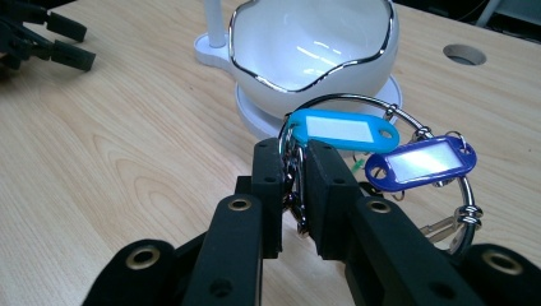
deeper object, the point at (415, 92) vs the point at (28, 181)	The point at (415, 92).
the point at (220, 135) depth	26 centimeters.
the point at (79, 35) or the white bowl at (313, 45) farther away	The point at (79, 35).
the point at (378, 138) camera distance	12 centimeters.
